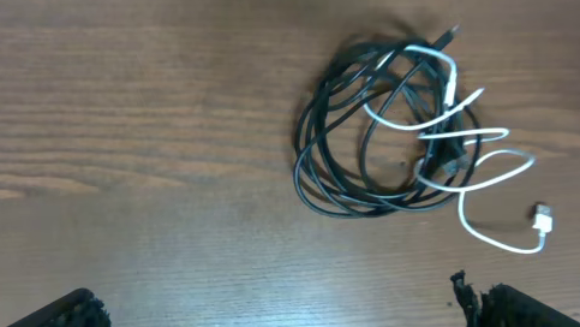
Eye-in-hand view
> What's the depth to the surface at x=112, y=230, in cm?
33.2 cm
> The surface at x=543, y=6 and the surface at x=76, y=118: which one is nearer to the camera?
The surface at x=76, y=118
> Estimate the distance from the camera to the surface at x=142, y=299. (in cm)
33.3 cm
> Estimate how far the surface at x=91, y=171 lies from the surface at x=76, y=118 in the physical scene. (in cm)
4.7 cm
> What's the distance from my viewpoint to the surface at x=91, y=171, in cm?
33.2 cm
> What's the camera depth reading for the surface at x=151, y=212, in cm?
33.7 cm
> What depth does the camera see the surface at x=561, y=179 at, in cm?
38.4 cm
